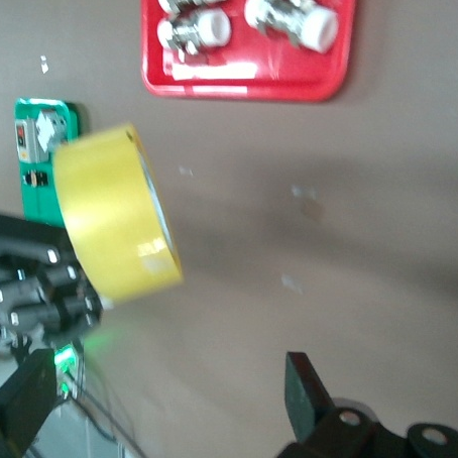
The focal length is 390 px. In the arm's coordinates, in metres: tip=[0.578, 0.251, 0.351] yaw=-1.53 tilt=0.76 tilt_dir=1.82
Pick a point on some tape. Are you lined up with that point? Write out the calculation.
Tape: pixel (112, 210)
Where the gripper would land if lowered straight down: (412, 208)
Gap right in the image ≈ -0.094 m
Gap up in the image ≈ 0.043 m
Image right, in the arm's axes = (cos(yaw), sin(yaw)) = (cos(-1.53), sin(-1.53)) = (0.041, -0.999)
Image up, in the arm's axes = (-sin(yaw), cos(yaw)) = (0.999, 0.041)
Move = gap right * image right + gap up * image up = -0.094 * (0.041, -0.999) + 0.043 * (0.999, 0.041) = (0.039, 0.096) m
Goal = tip + move = (0.578, 0.251) + (0.039, 0.096) = (0.617, 0.347) m
Length of the move = sqrt(0.039^2 + 0.096^2) = 0.104 m
Lined up (within 0.02 m)? 0.104 >= 0.02, so no
